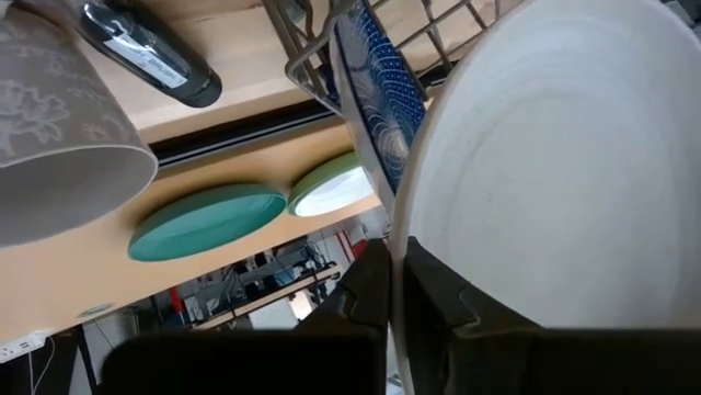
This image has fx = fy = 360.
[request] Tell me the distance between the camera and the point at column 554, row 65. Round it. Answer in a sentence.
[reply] From the lens, the point at column 554, row 65 is about 13 centimetres away.
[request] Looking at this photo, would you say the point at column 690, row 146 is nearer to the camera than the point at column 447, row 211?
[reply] no
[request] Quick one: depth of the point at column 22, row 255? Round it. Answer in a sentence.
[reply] From the viewpoint of this photo, the point at column 22, row 255 is 45 centimetres away.
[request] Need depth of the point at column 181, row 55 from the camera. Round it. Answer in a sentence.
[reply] The distance between the lens and the point at column 181, row 55 is 22 centimetres.
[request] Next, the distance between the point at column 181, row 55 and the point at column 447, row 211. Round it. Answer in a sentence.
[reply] Going straight from the point at column 181, row 55 to the point at column 447, row 211 covers 19 centimetres.
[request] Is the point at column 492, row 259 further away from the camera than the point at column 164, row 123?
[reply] no
